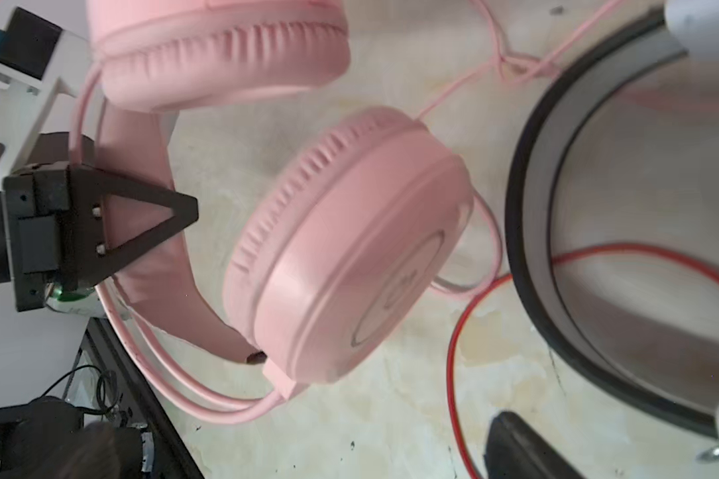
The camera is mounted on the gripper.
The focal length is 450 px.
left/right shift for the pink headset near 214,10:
left 0.024 m
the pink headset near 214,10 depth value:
0.137 m
